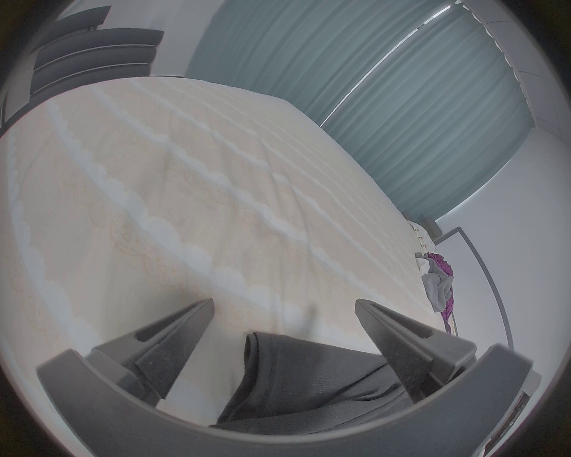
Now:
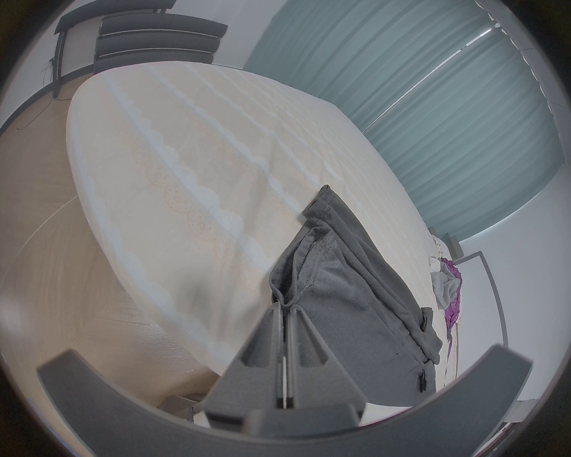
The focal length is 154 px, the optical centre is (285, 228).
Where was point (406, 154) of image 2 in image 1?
[370, 142]
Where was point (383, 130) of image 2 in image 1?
[343, 120]
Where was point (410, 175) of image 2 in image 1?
[376, 162]
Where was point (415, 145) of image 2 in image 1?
[378, 131]
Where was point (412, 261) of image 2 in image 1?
[406, 286]
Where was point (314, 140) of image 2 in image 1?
[247, 164]
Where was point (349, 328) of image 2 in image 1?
out of view
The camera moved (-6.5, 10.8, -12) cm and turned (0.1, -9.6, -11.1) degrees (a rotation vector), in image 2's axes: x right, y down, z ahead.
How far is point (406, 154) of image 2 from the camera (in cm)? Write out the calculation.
Match in image 1: (370, 142)
Lens distortion: too large to triangulate
Depth by eye ~ 109.4 cm
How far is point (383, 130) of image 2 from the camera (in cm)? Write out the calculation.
Match in image 1: (343, 120)
Lens distortion: too large to triangulate
Depth by eye ~ 109.3 cm
